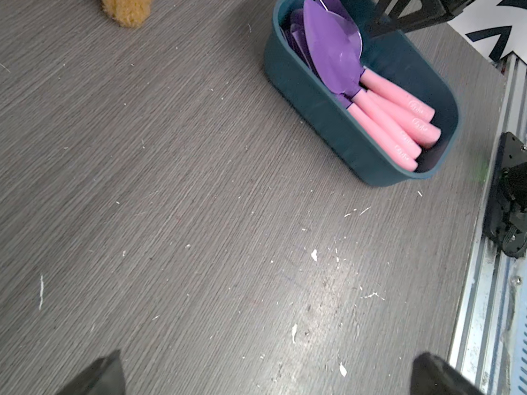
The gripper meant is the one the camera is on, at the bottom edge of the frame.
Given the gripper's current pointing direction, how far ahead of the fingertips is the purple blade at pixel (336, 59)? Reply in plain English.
34.6 cm in the pointing direction.
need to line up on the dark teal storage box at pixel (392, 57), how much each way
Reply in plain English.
Roughly 17.5 cm to the right and 5.5 cm up.
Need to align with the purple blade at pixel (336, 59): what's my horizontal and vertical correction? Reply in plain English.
Adjust 9.0 cm to the right and 5.6 cm up.
